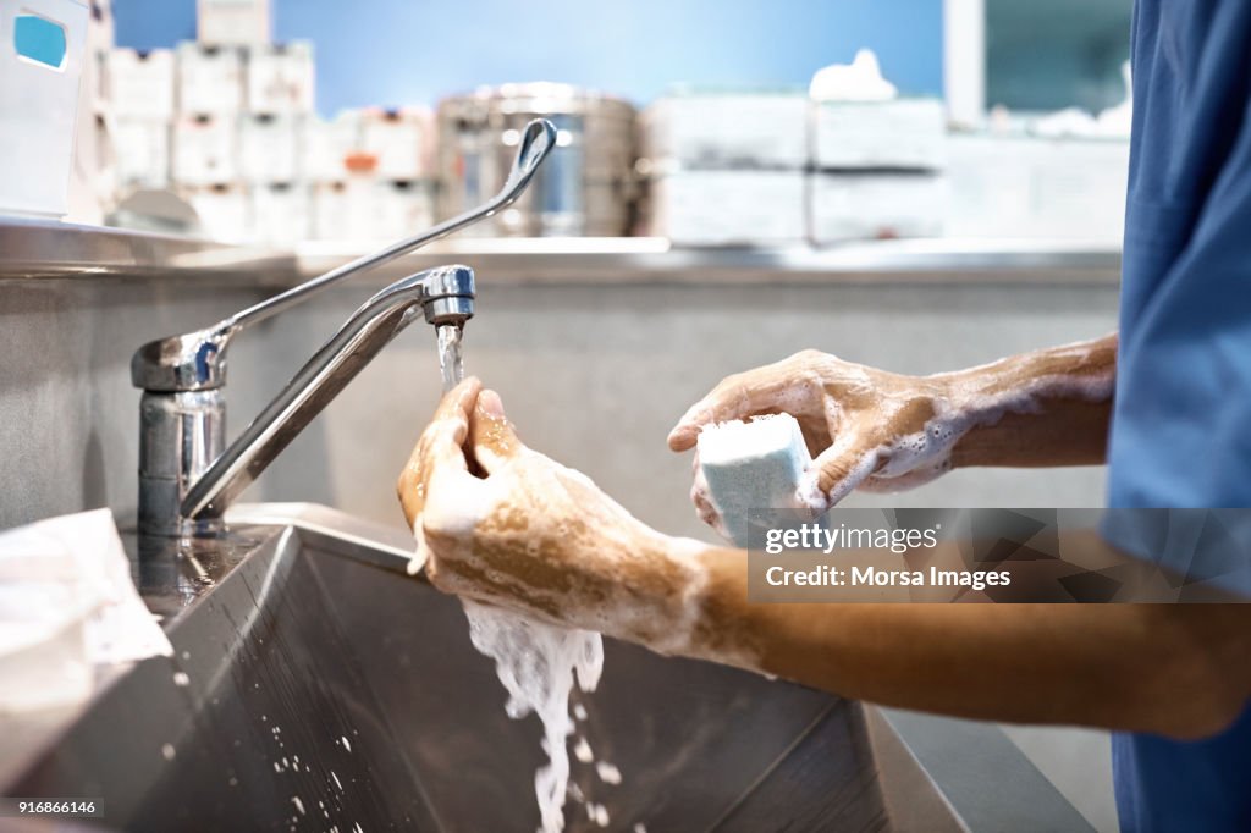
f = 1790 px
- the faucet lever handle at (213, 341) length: 21 centimeters
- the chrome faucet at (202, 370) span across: 6 centimeters
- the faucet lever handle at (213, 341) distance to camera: 80 centimeters
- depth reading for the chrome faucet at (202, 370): 80 centimeters
